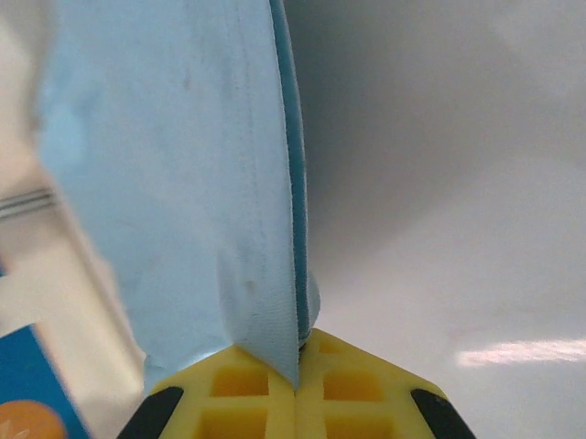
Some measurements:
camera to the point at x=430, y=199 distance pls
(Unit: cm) The depth is 20.4 centimeters.
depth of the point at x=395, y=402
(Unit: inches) The depth is 2.3 inches.
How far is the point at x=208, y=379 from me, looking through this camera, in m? It's 0.067 meters away.
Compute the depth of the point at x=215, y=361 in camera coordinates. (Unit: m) About 0.073 meters from the camera.
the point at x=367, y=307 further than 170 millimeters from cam yes
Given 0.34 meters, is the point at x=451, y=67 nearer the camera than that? yes
